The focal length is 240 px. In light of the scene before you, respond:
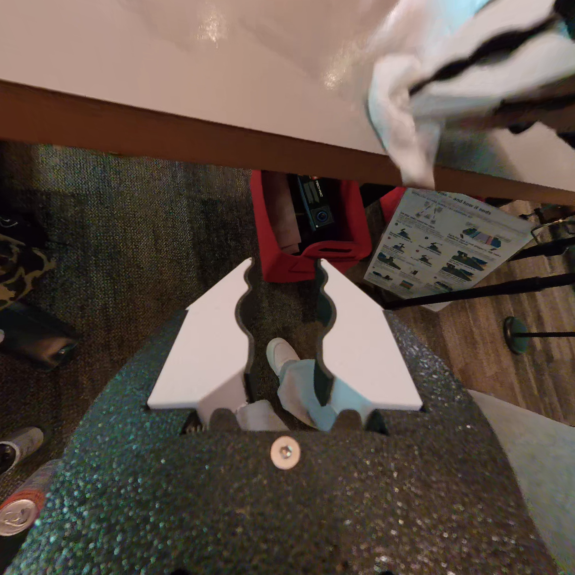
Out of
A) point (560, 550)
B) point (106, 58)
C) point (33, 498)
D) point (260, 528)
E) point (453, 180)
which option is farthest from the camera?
point (33, 498)

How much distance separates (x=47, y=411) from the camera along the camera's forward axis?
0.591 meters

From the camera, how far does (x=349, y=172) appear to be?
18.8cm

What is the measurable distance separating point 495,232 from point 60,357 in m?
1.088

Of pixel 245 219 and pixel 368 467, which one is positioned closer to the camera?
pixel 368 467

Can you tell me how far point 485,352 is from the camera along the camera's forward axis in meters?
1.455

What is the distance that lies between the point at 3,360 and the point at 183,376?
0.838 meters

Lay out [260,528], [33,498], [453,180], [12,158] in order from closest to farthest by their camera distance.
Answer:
[260,528] → [453,180] → [33,498] → [12,158]

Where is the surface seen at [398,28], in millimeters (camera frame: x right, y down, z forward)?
(102, -239, 222)

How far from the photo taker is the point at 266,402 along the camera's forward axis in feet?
2.340

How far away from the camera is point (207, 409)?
0.063m

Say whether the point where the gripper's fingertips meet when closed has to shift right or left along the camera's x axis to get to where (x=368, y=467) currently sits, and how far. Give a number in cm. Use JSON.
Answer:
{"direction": "right", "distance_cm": 1.6}

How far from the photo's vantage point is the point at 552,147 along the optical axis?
1.131 feet

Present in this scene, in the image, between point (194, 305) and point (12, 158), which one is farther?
point (12, 158)

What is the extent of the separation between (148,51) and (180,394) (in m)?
0.153

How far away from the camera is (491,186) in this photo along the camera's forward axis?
266mm

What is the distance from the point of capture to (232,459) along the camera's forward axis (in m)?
0.049

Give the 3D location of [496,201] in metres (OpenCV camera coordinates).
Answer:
(0.826, -0.337, 0.952)

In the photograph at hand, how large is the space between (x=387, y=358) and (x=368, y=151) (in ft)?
0.496

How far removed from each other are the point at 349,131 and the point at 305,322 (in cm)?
82.3

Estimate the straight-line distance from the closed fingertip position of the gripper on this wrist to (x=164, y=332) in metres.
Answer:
0.086

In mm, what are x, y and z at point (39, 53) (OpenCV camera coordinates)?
(-97, -91, 94)

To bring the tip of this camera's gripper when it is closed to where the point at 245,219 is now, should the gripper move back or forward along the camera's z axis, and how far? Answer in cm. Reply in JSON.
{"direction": "forward", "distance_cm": 76.8}

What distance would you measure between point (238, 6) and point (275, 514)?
0.232 m

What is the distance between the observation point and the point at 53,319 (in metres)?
0.623

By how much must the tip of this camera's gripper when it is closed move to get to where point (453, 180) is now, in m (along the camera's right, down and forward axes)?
(0.162, -0.090, 0.082)

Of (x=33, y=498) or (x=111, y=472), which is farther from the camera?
(x=33, y=498)
